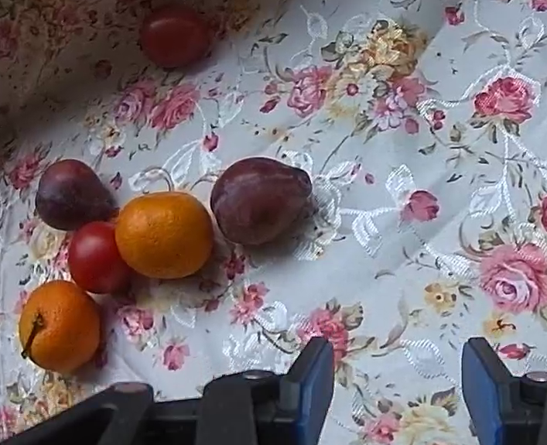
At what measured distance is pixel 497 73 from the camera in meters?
0.239

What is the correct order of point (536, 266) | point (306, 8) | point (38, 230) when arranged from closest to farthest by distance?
1. point (536, 266)
2. point (306, 8)
3. point (38, 230)

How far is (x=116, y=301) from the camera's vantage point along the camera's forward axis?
280mm

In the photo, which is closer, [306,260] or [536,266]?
[536,266]

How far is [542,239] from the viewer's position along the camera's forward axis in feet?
0.683

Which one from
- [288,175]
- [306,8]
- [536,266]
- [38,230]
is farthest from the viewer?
[38,230]

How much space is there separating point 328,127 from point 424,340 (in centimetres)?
10.7

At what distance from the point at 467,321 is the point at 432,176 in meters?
0.062

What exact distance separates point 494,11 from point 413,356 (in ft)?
0.545

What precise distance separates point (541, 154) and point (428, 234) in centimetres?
5.9

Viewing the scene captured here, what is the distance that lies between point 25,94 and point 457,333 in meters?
0.285

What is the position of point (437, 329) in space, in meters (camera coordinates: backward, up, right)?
(-0.215, -0.042, 0.063)

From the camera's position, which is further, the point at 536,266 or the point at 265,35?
the point at 265,35

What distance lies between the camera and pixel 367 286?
231 mm

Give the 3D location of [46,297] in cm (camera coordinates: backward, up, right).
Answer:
(-26.1, -3.5, -11.0)

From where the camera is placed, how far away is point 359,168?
248 millimetres

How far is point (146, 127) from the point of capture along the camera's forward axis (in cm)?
30.5

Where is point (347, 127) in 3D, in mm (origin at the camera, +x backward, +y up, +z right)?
(-256, 43, 33)

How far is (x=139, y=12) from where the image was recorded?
30.5 centimetres

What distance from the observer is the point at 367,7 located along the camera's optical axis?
266 millimetres

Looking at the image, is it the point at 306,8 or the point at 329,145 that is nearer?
the point at 329,145

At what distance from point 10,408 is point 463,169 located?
266 mm

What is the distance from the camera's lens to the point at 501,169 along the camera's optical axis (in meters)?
0.224
